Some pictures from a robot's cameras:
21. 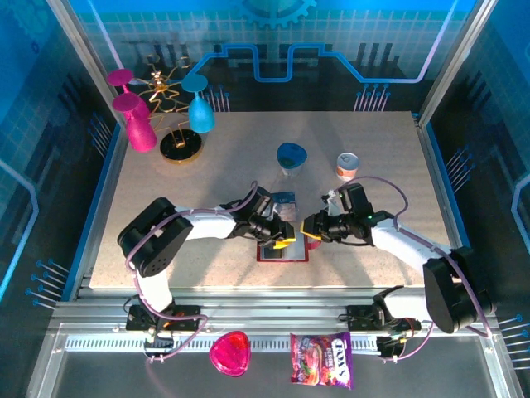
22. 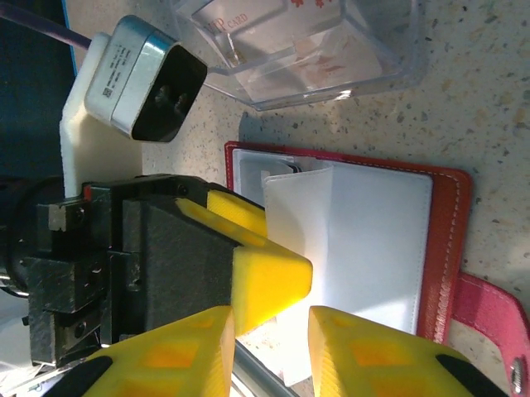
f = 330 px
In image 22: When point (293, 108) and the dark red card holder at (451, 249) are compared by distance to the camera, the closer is the dark red card holder at (451, 249).
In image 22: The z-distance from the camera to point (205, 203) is 17cm.
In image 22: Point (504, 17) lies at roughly 10cm from the camera.
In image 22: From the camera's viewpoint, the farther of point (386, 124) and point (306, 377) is point (306, 377).
